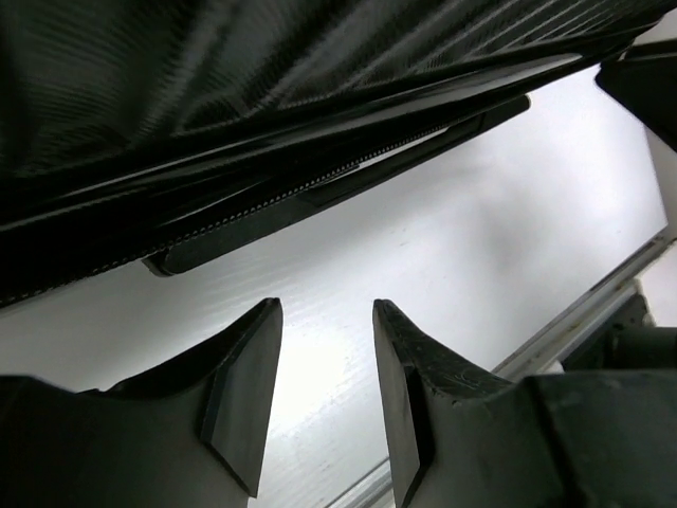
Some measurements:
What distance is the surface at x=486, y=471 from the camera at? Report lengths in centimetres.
It's 4.5 cm away.
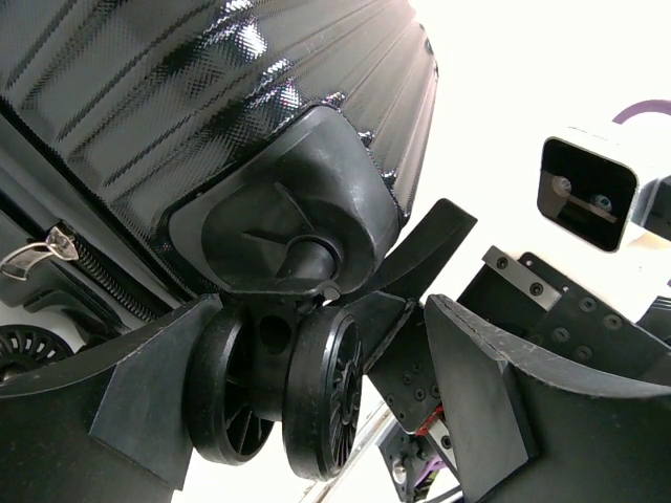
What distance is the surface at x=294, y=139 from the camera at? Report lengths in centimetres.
It's 12.5 cm away.
